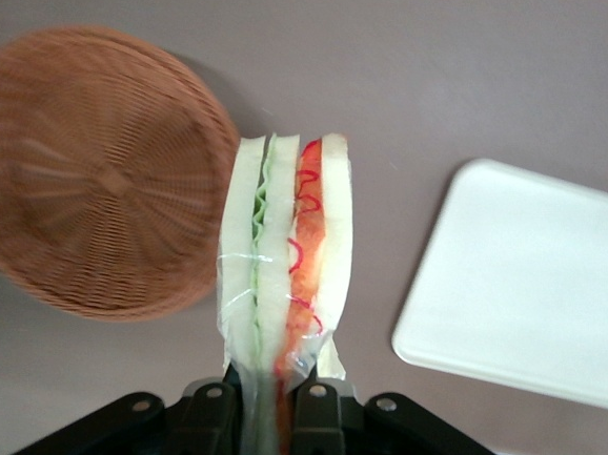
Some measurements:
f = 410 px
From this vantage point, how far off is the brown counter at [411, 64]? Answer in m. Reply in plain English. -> The depth at the brown counter at [411, 64] is 0.418 m.
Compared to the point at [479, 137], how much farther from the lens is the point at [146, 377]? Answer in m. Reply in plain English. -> The distance from the camera to the point at [146, 377] exceeds that to the point at [479, 137] by 0.095 m.
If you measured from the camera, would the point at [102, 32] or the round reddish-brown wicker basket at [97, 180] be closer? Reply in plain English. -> In the depth comparison of the point at [102, 32] and the round reddish-brown wicker basket at [97, 180], the closer one is the point at [102, 32].
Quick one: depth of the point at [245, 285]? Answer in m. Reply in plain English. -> The picture puts the point at [245, 285] at a depth of 0.127 m.
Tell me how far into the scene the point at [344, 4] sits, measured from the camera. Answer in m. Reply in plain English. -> The camera sees the point at [344, 4] at a depth of 0.401 m.
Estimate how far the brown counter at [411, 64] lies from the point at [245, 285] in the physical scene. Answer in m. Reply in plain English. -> Measured in 3D, the distance from the point at [245, 285] to the brown counter at [411, 64] is 0.370 m.
